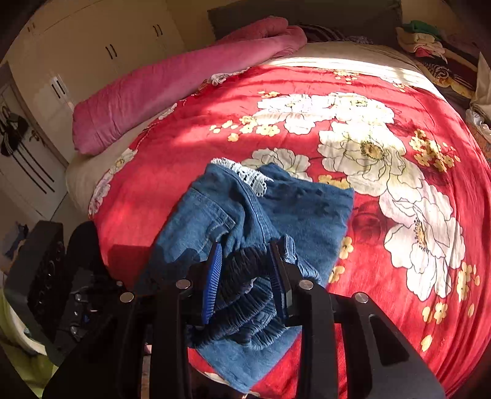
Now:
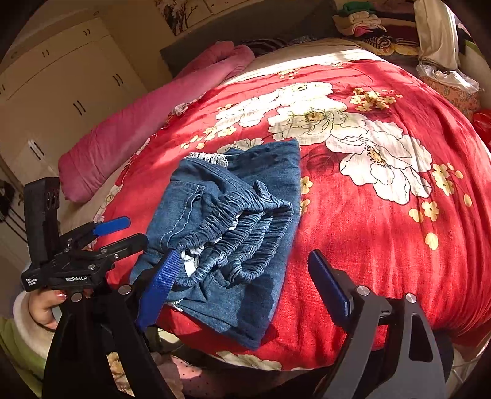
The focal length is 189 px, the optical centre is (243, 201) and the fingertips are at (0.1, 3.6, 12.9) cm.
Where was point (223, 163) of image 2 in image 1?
[261, 187]
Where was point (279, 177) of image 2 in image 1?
[322, 232]
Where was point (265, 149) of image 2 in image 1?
[316, 191]
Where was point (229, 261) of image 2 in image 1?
[240, 330]
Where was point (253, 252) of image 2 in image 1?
[267, 322]
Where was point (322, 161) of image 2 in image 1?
[370, 223]
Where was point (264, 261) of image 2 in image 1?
[276, 334]
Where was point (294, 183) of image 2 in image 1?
[336, 245]
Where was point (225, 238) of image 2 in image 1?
[240, 306]
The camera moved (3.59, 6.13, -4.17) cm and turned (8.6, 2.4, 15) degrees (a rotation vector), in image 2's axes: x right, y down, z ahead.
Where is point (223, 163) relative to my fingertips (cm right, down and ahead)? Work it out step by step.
Match in image 1: (261, 187)
Lens distortion: small
Corrected for the turn = (261, 187) rotated by (-8.6, -2.4, -15) degrees = (253, 212)
Parallax in y = 212 - 163 = 49 px
Pixels from centre = 212 - 201 = 11 px
Depth = (focal length · move down - pixels from centre · move ahead) / parallax = (189 · 6.13 - 11 · (-4.17)) / 49 = (1158.57 - (-45.87)) / 49 = 1204.44 / 49 = 24.6 cm
Right of the camera ≈ -2.6 cm
Down from the camera ≈ -5.2 cm
From the fingertips = (right, down, depth) - fingertips = (-2.6, -5.2, 24.6) - (0.1, 3.6, 12.9) = (-2.7, -8.8, 11.7) cm
If I closed now, would that point be between the fingertips? no
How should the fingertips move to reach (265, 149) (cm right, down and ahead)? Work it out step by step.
Match in image 1: (316, 191)
Lens distortion: small
Corrected for the turn = (316, 191) rotated by (-8.6, -2.4, -15) degrees = (306, 202)
Parallax in y = 202 - 149 = 53 px
Pixels from centre = 202 - 201 = 1 px
Depth = (focal length · move down - pixels from centre · move ahead) / parallax = (189 · 6.13 - 1 · (-4.17)) / 53 = (1158.57 - (-4.17)) / 53 = 1162.74 / 53 = 21.9 cm
Right of the camera ≈ 2.6 cm
Down from the camera ≈ -6.2 cm
From the fingertips = (right, down, depth) - fingertips = (2.6, -6.2, 21.9) - (0.1, 3.6, 12.9) = (2.5, -9.8, 9.0) cm
If I closed now, would that point be between the fingertips? no
